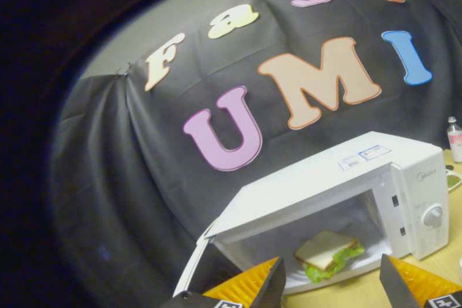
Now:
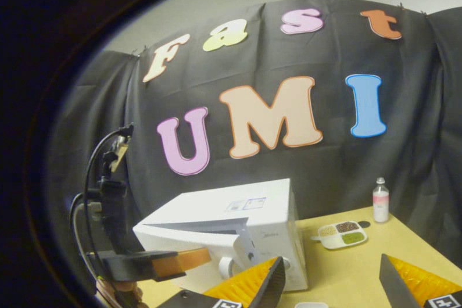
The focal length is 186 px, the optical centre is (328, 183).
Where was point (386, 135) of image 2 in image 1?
[433, 81]
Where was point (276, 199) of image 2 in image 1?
[393, 142]
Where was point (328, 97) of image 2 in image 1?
[371, 53]
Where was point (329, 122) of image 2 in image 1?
[381, 75]
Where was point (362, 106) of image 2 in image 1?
[406, 57]
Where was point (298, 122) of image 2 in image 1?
[353, 78]
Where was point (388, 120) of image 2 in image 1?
[431, 68]
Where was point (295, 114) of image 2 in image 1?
[348, 71]
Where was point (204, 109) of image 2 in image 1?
[241, 88]
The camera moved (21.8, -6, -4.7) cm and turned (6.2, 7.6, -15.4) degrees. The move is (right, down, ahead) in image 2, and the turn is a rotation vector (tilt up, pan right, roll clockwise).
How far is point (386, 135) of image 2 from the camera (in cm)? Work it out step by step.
Match in image 1: (433, 81)
Lens distortion: too large to triangulate
Estimated depth ~ 71.5 cm
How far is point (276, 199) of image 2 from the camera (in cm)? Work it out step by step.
Match in image 1: (393, 142)
Lens distortion: too large to triangulate
Estimated depth ~ 40.6 cm
